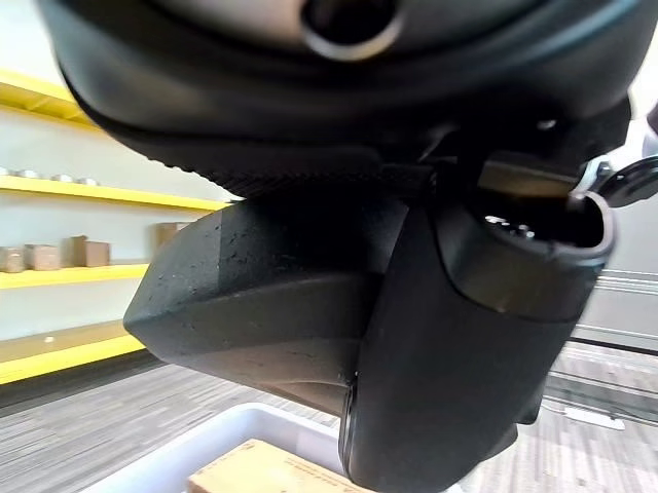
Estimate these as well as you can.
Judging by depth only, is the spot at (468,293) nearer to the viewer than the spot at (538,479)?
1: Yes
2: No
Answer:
1
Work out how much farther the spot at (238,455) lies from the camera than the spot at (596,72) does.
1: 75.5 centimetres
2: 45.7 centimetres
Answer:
2
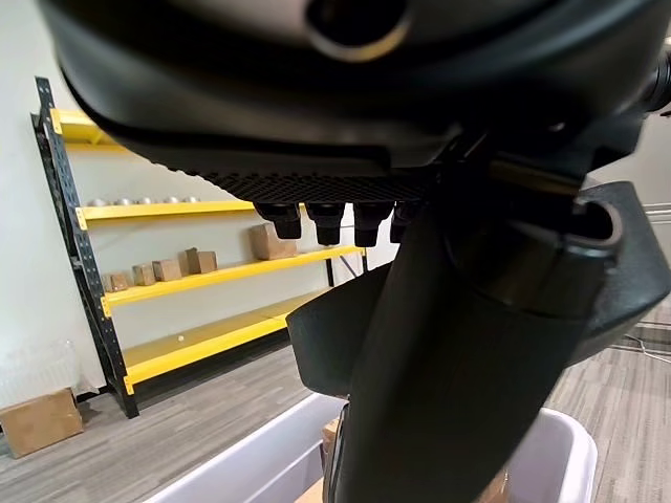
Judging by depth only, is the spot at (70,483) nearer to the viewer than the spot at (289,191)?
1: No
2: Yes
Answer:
1
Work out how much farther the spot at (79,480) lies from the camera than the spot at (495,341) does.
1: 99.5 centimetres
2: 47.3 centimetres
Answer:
1
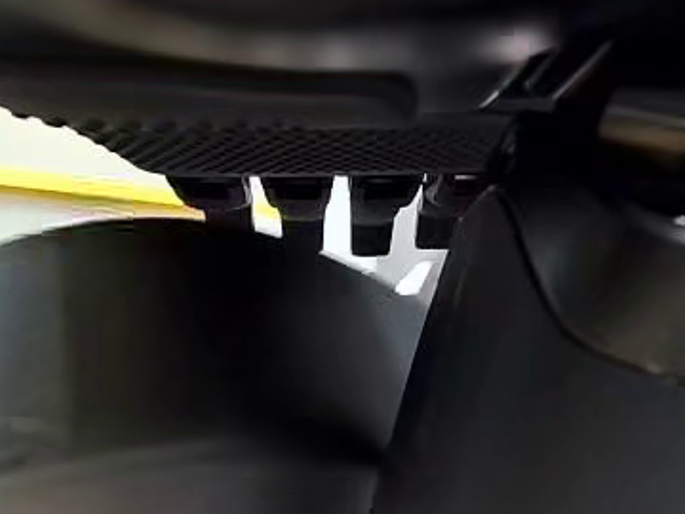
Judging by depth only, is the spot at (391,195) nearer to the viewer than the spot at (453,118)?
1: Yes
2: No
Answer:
2
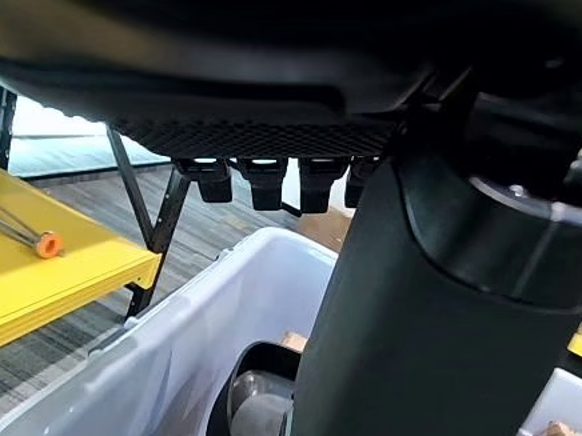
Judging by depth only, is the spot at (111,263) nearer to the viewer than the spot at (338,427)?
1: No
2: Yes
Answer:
1
